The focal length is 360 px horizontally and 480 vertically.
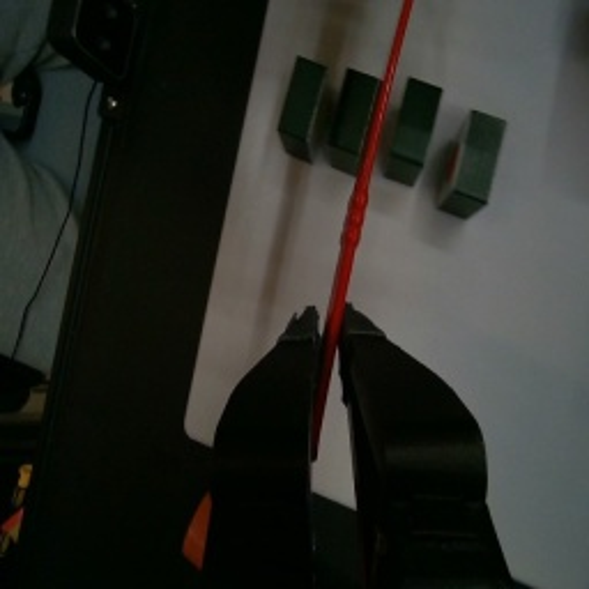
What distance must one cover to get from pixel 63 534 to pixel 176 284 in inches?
6.77

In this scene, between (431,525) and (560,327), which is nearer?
(431,525)

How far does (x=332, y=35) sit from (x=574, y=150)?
6.43 inches

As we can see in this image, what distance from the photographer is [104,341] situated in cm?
27.0

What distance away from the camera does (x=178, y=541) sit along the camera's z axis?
10.18 inches

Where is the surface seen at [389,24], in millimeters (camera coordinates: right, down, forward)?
(62, -136, 239)

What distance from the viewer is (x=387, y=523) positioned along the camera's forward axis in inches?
2.85

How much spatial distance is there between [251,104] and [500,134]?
0.158 meters

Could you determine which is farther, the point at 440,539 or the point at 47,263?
the point at 47,263

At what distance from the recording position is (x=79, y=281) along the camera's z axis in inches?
10.85

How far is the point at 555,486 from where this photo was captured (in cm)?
22.0

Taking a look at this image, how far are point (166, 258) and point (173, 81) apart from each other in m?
0.098

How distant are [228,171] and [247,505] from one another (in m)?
0.212

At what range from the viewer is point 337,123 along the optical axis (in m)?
0.206

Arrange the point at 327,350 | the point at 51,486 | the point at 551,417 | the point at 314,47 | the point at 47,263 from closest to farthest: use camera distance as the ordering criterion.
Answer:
1. the point at 327,350
2. the point at 551,417
3. the point at 314,47
4. the point at 51,486
5. the point at 47,263

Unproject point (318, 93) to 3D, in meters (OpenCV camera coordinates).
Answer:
(0.013, -0.088, 0.208)

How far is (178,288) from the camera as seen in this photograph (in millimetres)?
261

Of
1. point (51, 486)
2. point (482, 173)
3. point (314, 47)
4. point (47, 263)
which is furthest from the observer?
point (47, 263)

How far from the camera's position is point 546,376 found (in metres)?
0.221

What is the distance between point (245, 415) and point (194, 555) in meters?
0.183

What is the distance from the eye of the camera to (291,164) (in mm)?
248

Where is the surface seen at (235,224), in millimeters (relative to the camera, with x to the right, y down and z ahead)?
(-43, -38, 253)

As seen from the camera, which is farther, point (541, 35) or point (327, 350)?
point (541, 35)
